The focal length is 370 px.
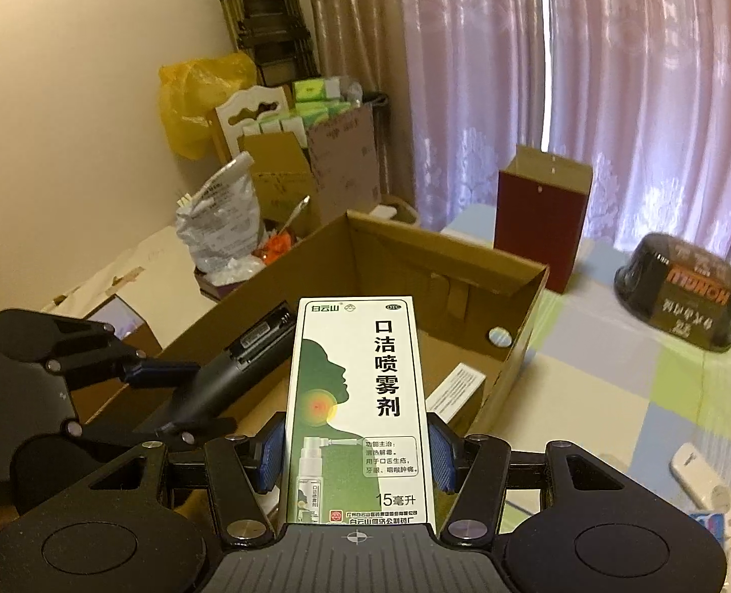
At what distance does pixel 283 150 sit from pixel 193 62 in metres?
0.615

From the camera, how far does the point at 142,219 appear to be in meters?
1.324

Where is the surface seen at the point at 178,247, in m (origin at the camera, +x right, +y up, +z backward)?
(-0.682, 0.192, -1.263)

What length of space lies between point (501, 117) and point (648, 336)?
1.186 m

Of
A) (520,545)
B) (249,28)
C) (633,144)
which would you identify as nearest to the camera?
(520,545)

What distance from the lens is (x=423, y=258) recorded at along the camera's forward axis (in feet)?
1.171

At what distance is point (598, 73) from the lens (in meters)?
0.942

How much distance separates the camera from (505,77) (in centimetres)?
117.3

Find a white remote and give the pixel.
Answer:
[705, 485]

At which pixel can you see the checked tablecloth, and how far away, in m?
[661,384], 0.319 m

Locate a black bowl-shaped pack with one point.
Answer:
(681, 289)

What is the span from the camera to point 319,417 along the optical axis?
125 mm

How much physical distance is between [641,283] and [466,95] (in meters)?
1.189

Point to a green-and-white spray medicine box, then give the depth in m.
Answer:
(358, 405), 0.128 m

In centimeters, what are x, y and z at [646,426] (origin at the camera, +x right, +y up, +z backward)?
(28.7, -12.4, -28.6)

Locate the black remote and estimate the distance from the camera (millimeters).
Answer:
(226,375), 209 millimeters

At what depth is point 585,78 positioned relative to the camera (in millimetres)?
988

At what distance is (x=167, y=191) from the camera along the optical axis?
1.366 metres

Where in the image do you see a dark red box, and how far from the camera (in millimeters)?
(542, 214), 402 millimeters

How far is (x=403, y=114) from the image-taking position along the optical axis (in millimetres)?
1524

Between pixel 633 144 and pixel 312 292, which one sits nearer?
pixel 312 292

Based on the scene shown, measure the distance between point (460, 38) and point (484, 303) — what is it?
130.2 cm

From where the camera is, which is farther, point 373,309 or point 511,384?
point 511,384
